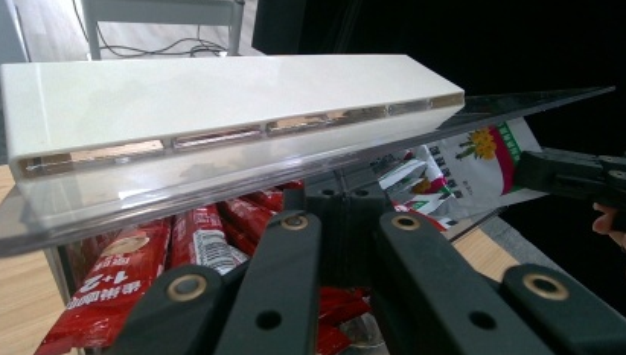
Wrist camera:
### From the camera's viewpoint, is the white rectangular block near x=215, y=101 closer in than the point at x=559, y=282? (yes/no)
No.

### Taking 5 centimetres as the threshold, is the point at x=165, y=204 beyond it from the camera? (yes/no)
Yes.

